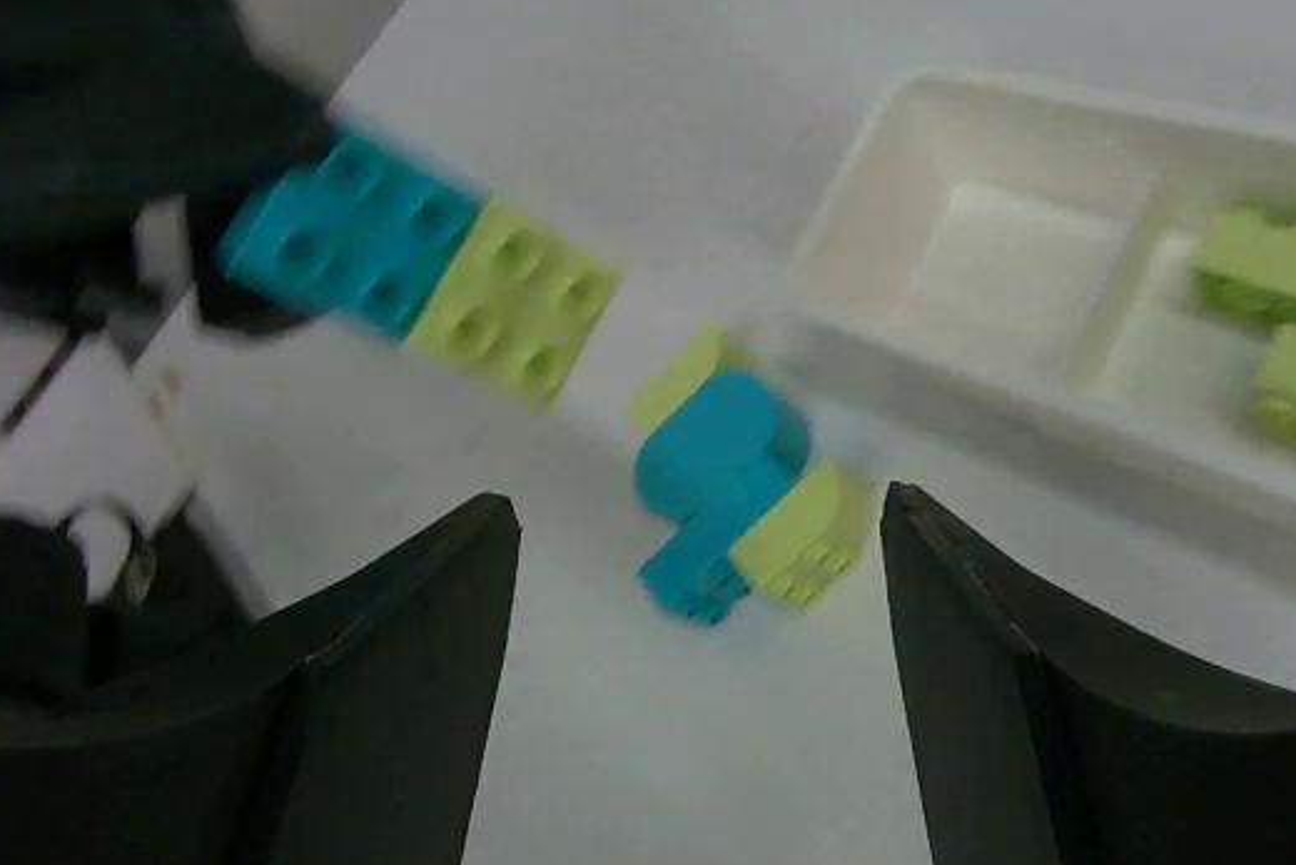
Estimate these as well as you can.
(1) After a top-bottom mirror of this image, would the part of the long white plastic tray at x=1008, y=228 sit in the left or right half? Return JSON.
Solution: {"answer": "right"}
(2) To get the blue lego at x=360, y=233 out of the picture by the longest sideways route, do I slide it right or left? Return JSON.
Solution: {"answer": "right"}
